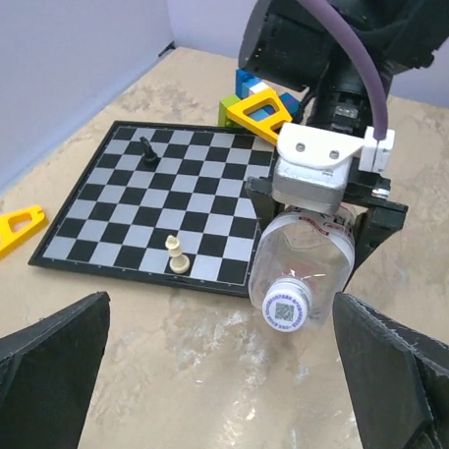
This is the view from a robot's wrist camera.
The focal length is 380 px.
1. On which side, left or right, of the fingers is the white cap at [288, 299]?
Right.
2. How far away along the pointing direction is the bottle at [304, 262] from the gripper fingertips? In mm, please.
92 millimeters.
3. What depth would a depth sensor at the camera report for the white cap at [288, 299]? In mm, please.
241 millimeters.
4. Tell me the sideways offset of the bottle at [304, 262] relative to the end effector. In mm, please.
Right: 55 millimeters.
